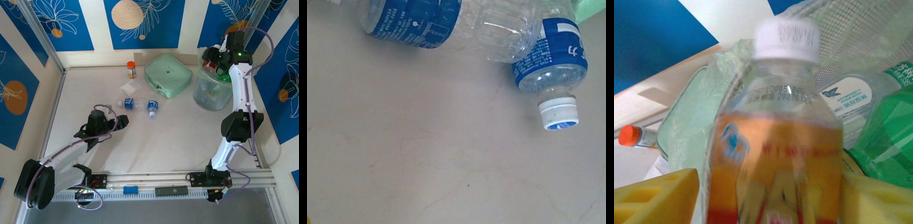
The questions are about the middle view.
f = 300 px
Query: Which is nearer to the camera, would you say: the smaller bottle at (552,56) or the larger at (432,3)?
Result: The larger is closest.
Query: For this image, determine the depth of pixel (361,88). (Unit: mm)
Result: Depth: 196 mm.
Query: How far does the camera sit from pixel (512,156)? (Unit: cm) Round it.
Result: Its depth is about 26 cm.
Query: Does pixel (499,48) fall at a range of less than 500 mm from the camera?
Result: yes
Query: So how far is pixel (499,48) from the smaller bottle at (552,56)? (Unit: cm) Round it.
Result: I'd say 5 cm.
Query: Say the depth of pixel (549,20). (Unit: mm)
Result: 251 mm from the camera.
